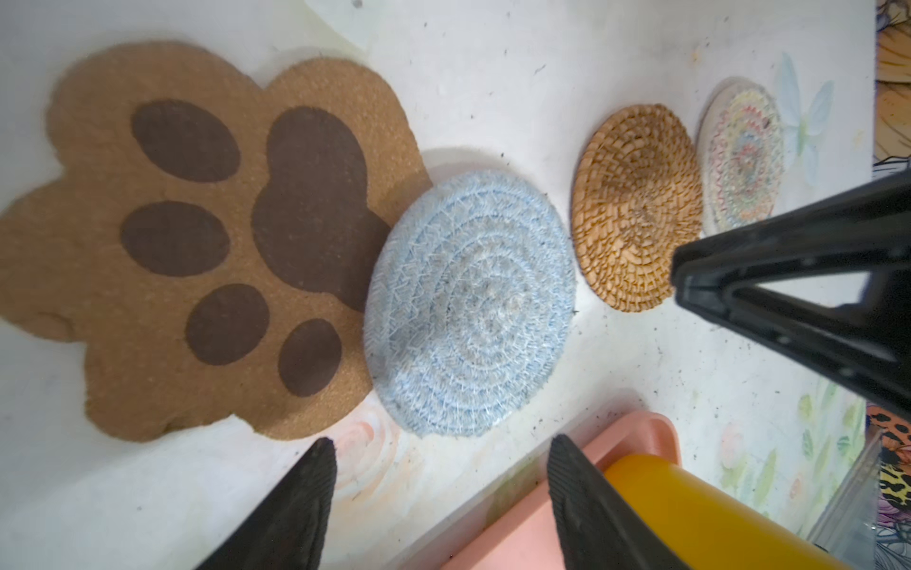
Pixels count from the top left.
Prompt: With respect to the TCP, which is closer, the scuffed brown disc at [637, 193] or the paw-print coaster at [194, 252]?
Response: paw-print coaster

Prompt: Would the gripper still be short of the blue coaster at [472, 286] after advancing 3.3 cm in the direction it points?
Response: yes

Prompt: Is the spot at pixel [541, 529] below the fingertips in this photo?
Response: yes

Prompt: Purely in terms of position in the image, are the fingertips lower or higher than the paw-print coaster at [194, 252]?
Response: lower

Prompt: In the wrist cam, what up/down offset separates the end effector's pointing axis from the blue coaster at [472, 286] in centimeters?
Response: up by 2.4

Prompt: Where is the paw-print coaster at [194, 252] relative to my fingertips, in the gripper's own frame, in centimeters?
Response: left by 7.1, up by 5.2 and forward by 2.5

